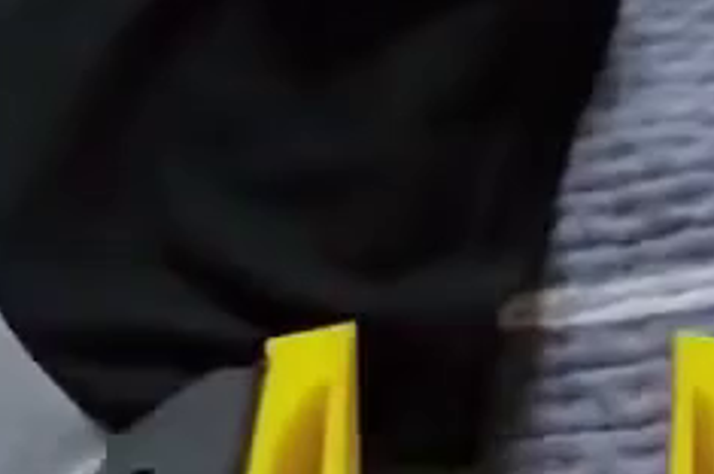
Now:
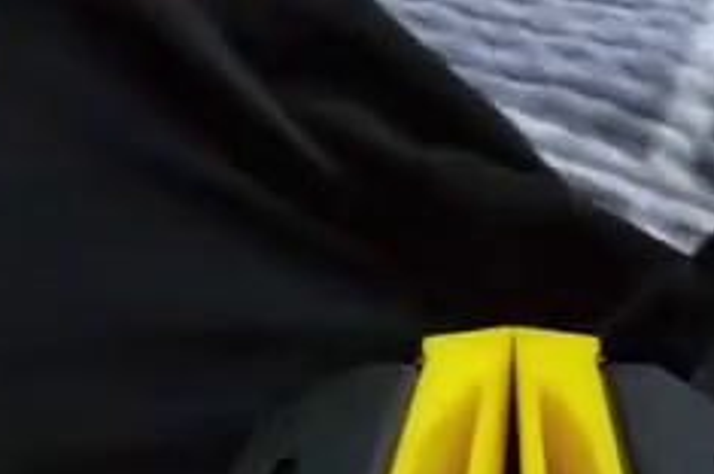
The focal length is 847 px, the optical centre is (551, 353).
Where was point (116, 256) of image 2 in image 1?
out of view
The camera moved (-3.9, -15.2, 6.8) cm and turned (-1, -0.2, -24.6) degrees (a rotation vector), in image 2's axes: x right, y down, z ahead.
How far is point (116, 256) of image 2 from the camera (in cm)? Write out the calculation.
In image 1: out of view, so can't triangulate
Depth by eye ≈ 18.4 cm
